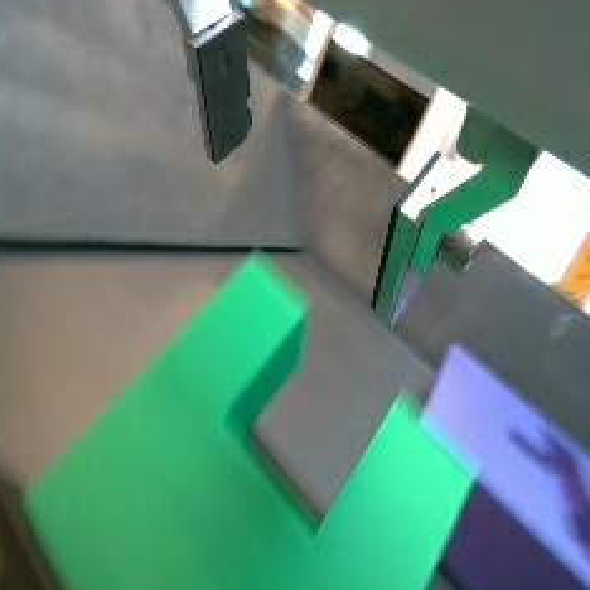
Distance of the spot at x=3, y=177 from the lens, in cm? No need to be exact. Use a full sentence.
The estimated depth of the spot at x=3, y=177 from the camera is 24 cm.

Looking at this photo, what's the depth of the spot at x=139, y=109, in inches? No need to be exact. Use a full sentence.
The distance between the lens and the spot at x=139, y=109 is 14 in.

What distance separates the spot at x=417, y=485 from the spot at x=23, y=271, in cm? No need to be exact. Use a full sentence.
Measured point to point, the spot at x=417, y=485 and the spot at x=23, y=271 are 24 cm apart.

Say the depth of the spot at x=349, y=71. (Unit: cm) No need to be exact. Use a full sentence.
Measured from the camera, the spot at x=349, y=71 is 296 cm away.

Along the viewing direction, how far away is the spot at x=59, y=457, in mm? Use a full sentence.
The distance from the camera to the spot at x=59, y=457 is 165 mm.

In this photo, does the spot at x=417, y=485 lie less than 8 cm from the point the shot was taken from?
no

